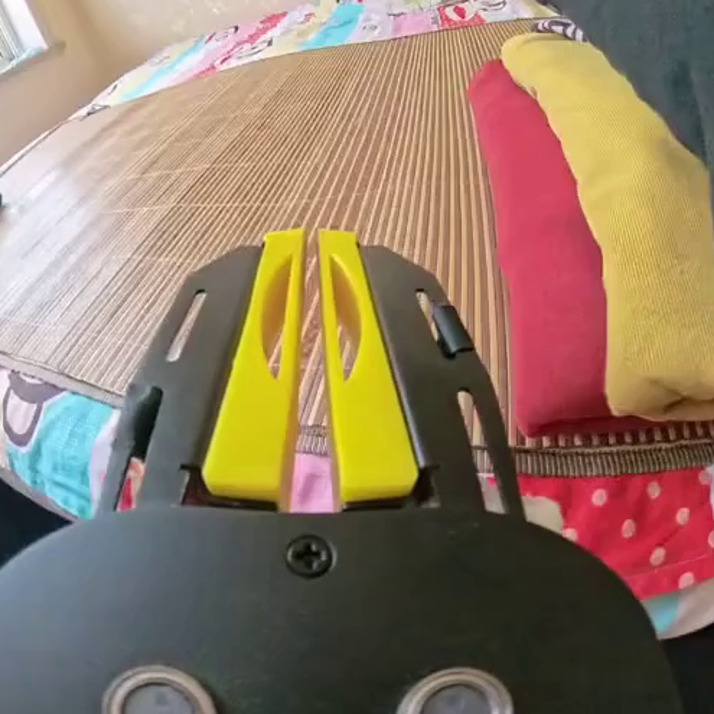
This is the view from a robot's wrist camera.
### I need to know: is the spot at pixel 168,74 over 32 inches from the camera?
yes

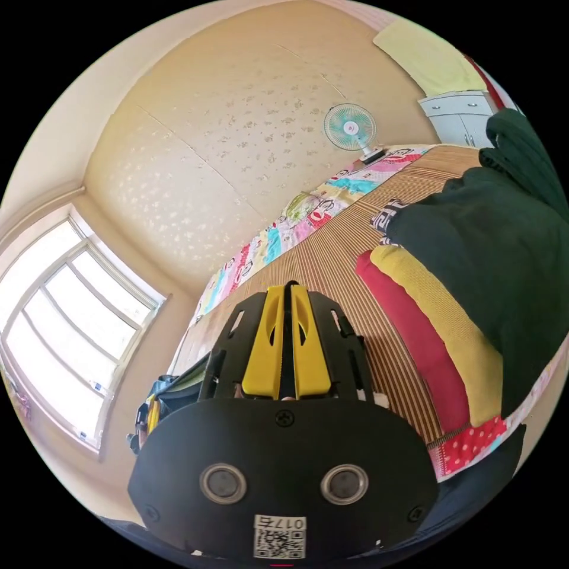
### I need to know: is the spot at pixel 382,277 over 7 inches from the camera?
yes

